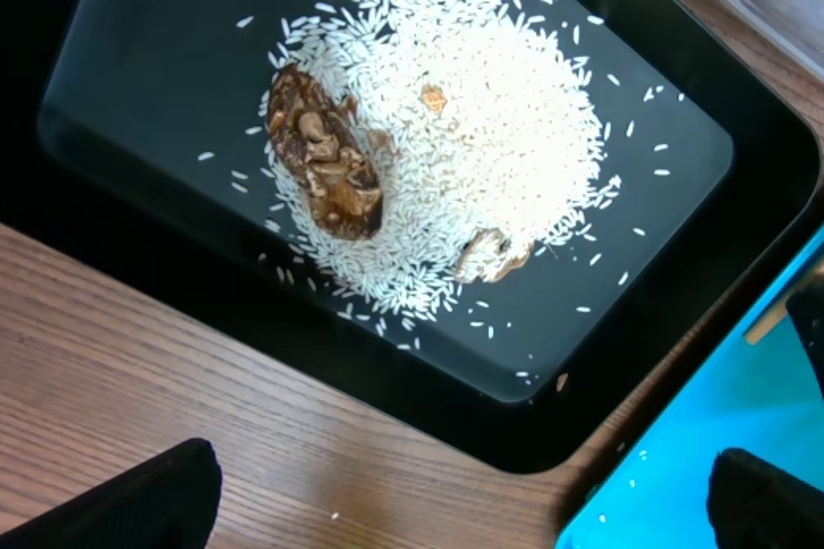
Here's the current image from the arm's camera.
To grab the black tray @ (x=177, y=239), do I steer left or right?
left
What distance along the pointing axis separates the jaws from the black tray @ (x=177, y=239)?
about 132 mm
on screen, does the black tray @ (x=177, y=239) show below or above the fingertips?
above
